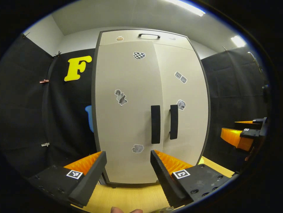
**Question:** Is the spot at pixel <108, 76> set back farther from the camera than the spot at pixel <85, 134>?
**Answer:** no

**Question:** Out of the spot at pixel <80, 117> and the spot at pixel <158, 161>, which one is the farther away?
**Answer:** the spot at pixel <80, 117>

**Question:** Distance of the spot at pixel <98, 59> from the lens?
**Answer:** 29.4cm

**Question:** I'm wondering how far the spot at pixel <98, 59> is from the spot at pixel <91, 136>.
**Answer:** 71.7cm

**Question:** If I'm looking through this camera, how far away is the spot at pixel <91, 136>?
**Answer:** 71.4cm

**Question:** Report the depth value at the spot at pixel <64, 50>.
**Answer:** 65.6cm

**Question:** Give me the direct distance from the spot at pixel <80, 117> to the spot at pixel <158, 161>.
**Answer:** 81.5cm

